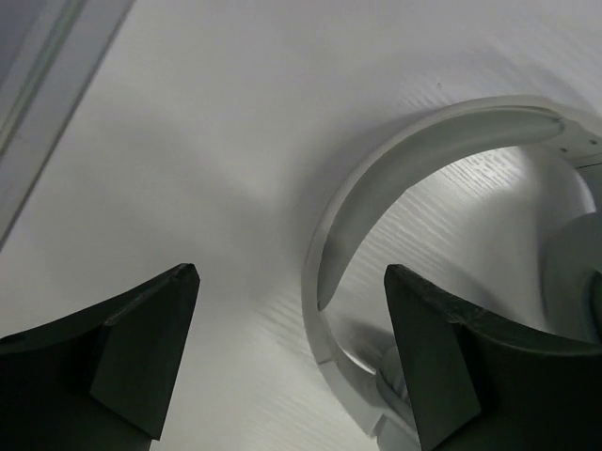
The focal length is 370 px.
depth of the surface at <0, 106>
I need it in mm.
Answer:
~205 mm.
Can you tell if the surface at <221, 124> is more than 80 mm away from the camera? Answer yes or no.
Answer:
Yes.
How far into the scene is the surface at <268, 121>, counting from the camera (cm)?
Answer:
~19.9 cm.
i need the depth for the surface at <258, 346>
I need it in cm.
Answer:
~22.9 cm.
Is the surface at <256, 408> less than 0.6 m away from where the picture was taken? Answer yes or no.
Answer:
Yes.
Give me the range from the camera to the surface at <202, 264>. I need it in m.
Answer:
~0.217 m.
